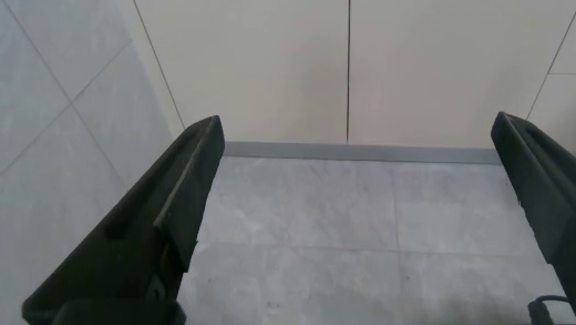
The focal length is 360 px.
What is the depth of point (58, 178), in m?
0.575
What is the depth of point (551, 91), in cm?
79.0
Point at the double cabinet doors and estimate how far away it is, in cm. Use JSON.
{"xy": [445, 28], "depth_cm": 70.4}
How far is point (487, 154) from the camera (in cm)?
101.6
